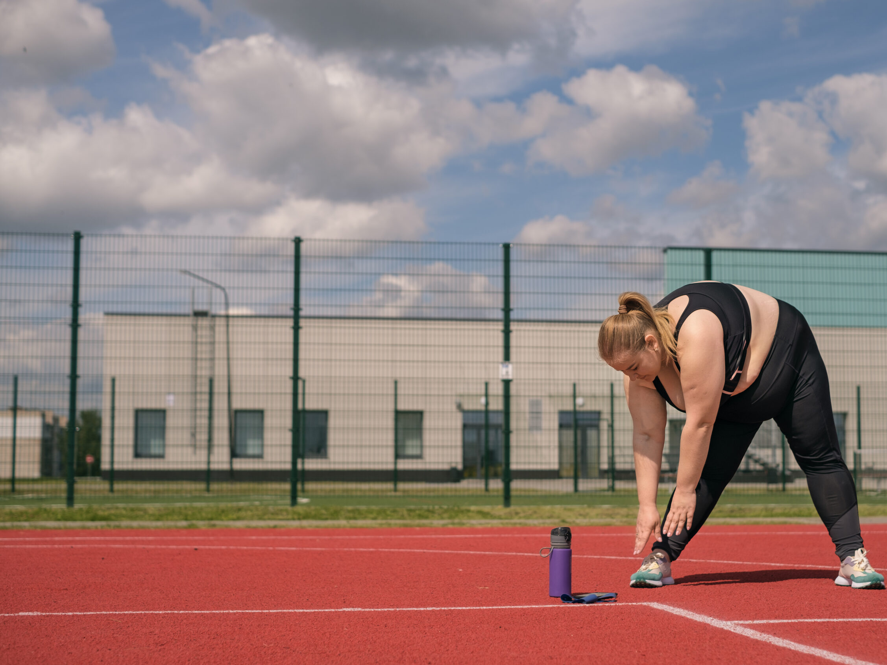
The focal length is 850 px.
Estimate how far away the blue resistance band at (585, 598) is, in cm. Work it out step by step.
Edge pixels: (560, 599), (616, 597)
Physical size ≈ 28.0 cm
Apparent size = √((616 − 560)² + (599 − 597)²) = 56 px
Distance from the camera = focal length × physical size / apparent size = 850 × 28.0 / 56 = 425.0 cm
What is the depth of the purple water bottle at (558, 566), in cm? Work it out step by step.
Edge pixels: (560, 526), (560, 596)
Physical size ≈ 36.2 cm
Apparent size = 596 − 526 = 70 px
Distance from the camera = focal length × physical size / apparent size = 850 × 36.2 / 70 = 439.6 cm
